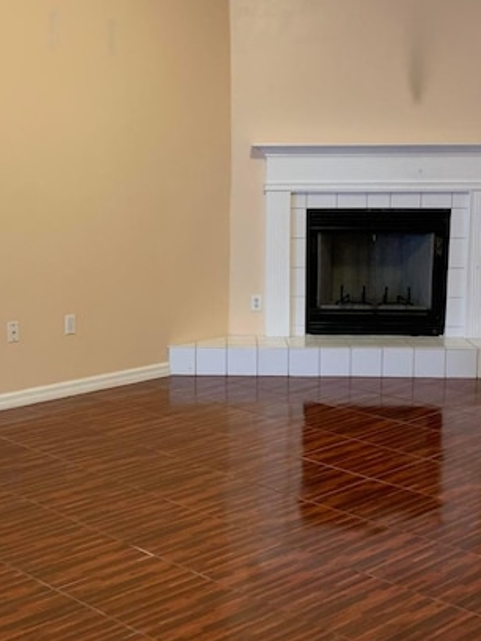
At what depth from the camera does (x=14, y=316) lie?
5261 millimetres

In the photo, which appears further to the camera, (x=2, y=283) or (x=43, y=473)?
(x=2, y=283)

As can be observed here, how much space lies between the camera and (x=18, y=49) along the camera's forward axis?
16.8 feet

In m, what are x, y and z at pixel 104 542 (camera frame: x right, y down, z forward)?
(-0.50, 0.81, 3.50)

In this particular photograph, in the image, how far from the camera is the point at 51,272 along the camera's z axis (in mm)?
5417

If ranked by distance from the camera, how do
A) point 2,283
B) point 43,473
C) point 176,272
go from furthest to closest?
1. point 176,272
2. point 2,283
3. point 43,473

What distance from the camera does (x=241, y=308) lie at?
6.58 metres

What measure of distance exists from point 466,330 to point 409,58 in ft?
6.02

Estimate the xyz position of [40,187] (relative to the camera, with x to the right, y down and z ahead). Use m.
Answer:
(-1.11, -0.73, 5.30)

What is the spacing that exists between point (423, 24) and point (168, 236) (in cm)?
215

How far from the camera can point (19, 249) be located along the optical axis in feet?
17.2

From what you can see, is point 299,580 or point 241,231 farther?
point 241,231

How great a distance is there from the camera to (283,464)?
4.44m

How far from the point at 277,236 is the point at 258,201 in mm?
266

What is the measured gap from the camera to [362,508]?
3910mm

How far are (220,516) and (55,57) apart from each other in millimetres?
2859

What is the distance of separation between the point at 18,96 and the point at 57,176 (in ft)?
1.62

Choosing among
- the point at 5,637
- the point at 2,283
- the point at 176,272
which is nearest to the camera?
the point at 5,637

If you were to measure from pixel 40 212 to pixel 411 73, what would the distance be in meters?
2.66

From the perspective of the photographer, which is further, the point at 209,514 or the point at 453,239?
the point at 453,239

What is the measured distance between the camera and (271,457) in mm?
4523

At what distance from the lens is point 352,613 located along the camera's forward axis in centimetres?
298

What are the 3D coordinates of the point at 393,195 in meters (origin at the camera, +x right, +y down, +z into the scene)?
(1.02, -0.83, 6.49)
